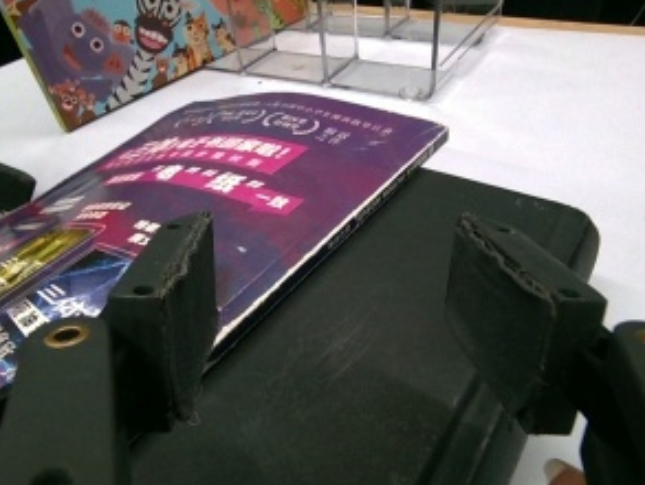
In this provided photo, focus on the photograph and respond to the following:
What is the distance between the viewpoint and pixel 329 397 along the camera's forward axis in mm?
121

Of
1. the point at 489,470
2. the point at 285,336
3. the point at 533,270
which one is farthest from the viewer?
the point at 285,336

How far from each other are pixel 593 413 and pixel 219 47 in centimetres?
39.9

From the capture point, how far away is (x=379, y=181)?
177 mm

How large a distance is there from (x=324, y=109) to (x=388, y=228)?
0.271 feet

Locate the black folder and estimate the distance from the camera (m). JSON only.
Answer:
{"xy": [379, 342], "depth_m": 0.132}

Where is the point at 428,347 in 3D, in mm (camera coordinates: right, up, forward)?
(28, -28, 130)

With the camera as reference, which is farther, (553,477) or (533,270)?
(553,477)

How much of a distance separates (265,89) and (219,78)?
2.00 inches

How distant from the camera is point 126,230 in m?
0.174

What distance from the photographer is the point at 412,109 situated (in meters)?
0.309

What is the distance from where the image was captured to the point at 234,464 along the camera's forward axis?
0.111 m

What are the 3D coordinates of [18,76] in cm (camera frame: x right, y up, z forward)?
(-29.2, 16.0, 43.7)

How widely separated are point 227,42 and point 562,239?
1.113 ft

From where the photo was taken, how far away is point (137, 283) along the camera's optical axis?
0.235 ft

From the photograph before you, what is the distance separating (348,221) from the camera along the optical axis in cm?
16.3

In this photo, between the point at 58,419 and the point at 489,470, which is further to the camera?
the point at 489,470

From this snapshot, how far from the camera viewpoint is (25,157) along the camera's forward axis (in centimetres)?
31.1
